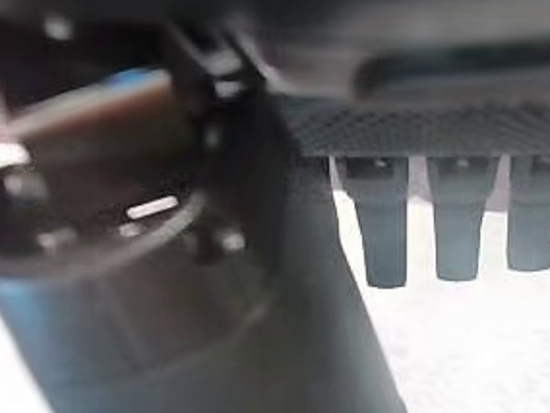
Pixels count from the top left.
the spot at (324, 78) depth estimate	6.5 cm
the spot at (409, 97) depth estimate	6.6 cm
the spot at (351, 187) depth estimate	11.3 cm
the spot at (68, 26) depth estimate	6.1 cm
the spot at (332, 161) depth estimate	10.1 cm
